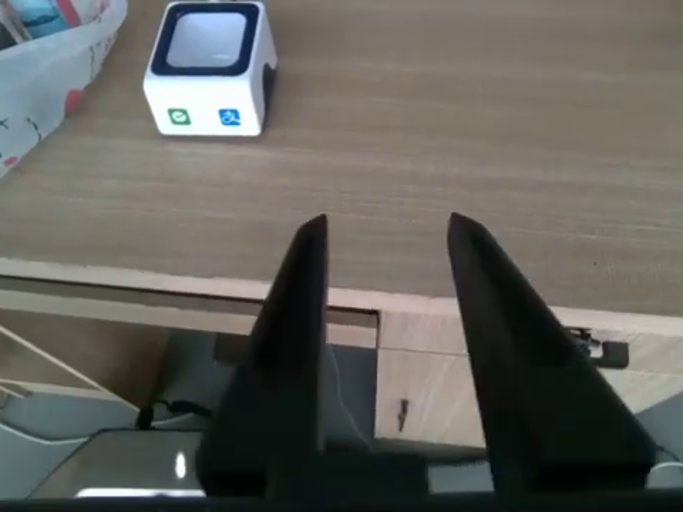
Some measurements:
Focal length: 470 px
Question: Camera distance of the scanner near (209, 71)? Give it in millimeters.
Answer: ~380 millimetres

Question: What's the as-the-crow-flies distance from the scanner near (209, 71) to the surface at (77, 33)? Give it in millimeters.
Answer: ~161 millimetres

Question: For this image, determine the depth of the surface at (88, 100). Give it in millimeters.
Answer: ~459 millimetres

